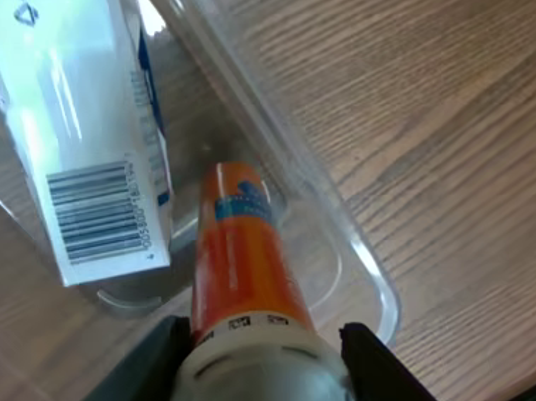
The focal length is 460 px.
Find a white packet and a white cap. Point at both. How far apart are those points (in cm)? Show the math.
White packet: at (72, 84), depth: about 13.0 cm
White cap: at (265, 383), depth: about 7.4 cm
Difference across the image: about 8.1 cm
Depth difference = 13.0 - 7.4 = 5.6 cm
Total distance = sqrt(difference across the image^2 + depth difference^2) = sqrt(8.1^2 + 5.6^2) = 9.8 cm
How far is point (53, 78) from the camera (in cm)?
12.9
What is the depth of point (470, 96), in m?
0.24
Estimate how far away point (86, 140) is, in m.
0.14
